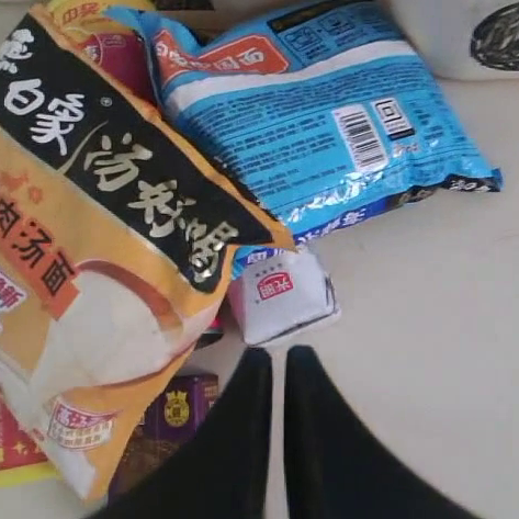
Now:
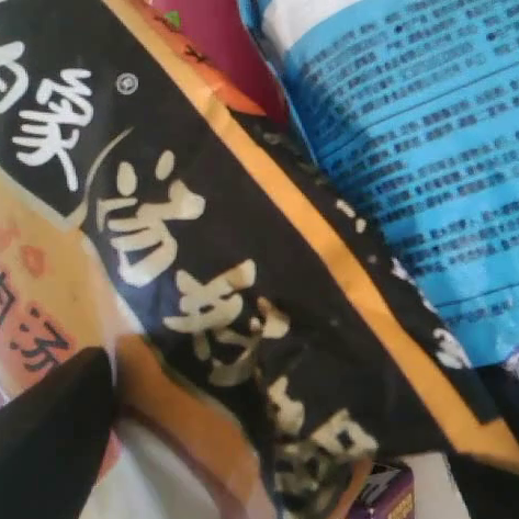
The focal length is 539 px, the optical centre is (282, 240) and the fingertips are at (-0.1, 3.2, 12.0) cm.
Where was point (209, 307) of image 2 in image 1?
[156, 195]
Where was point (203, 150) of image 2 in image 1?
[148, 133]
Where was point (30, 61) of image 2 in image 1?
[45, 89]
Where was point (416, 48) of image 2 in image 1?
[241, 113]
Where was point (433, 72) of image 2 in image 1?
[248, 123]
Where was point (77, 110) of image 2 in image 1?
[73, 114]
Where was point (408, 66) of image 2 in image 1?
[238, 119]
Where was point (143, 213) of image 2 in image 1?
[117, 157]
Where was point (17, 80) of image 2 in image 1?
[36, 98]
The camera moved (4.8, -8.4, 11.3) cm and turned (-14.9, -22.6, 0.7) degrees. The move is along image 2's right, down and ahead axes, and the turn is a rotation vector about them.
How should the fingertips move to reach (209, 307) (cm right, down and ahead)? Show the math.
Same point in image 1: (156, 195)
Lens distortion: small
Without the rotation = (156, 195) rotated by (14.9, 22.6, -0.7) degrees = (370, 47)
Shift in y = 47 - 307 = -260 px
Pixels from centre = 47 - 240 = -193 px
Depth = (focal length · move down - pixels from centre · move ahead) / shift = (539 · (-8.4) - (-193) · 11.3) / (-260) = (-4527.6 - (-2180.9)) / (-260) = -2346.7 / (-260) = 9.0 cm
Right of the camera = (x - centre x) · depth / focal length = (209 - 282) · 9.0 / 539 = -1.2 cm
Down from the camera = (y - centre y) · depth / focal length = (307 - 240) · 9.0 / 539 = 1.1 cm
Offset = (right, down, depth) - fingertips = (-1.2, 1.1, 9.0) - (-0.1, 3.2, 12.0) = (-1.1, -2.1, -3.0) cm
Is that point where the fingertips would close? no
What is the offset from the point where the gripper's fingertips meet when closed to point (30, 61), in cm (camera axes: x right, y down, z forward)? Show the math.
Same point in image 1: (45, 89)
Lens distortion: small
Without the rotation = (45, 89) rotated by (14.9, 22.6, -0.7) degrees = (257, -55)
Shift in x = 257 - 30 = 227 px
Pixels from centre = 257 - 282 = -25 px
Depth = (focal length · move right - pixels from centre · move ahead) / shift = (539 · 4.8 - (-25) · 11.3) / 227 = (2587.2 - (-282.5)) / 227 = 2869.7 / 227 = 12.6 cm
Right of the camera = (x - centre x) · depth / focal length = (30 - 282) · 12.6 / 539 = -5.9 cm
Down from the camera = (y - centre y) · depth / focal length = (61 - 240) · 12.6 / 539 = -4.2 cm
Offset = (right, down, depth) - fingertips = (-5.9, -4.2, 12.6) - (-0.1, 3.2, 12.0) = (-5.8, -7.4, 0.6) cm
Is that point where the fingertips would close? no
